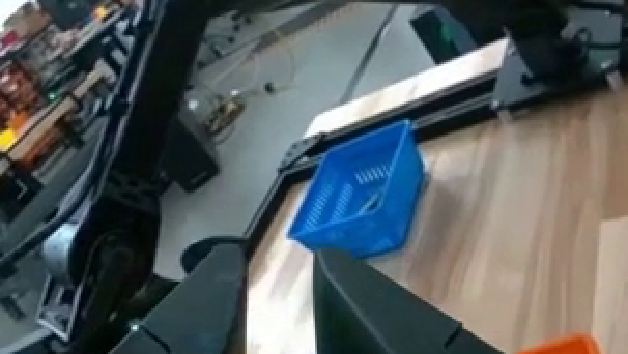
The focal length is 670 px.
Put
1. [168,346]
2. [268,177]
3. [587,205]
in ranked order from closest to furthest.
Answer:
[168,346] < [587,205] < [268,177]

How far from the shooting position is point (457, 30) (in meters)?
1.806

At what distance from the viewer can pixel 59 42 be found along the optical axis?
4.367 metres

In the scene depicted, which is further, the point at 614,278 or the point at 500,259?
the point at 500,259

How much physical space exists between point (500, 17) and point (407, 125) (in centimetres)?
14.1

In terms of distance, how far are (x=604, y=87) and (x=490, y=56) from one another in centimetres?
20.4

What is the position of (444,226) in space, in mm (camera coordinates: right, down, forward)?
(119, 46, 649)

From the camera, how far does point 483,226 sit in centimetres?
61.4

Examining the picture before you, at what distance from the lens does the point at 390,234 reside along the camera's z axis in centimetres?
65.1

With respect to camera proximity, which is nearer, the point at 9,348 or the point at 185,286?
the point at 185,286

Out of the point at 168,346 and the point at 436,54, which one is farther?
the point at 436,54

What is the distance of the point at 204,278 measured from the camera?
0.292 ft

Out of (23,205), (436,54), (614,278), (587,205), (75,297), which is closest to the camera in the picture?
(75,297)

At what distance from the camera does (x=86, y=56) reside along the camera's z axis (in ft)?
13.955

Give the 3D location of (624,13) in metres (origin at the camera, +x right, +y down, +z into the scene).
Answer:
(0.297, -0.159, 0.688)

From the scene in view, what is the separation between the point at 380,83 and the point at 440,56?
1169 mm

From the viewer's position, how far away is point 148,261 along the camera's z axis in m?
0.422

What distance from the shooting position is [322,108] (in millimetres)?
3682

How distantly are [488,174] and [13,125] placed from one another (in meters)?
3.765

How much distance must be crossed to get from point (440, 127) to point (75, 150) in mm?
3431

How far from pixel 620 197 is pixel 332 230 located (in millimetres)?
244

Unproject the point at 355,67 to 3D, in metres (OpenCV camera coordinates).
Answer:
(0.222, -0.627, 3.876)

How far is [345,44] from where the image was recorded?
14.229 ft
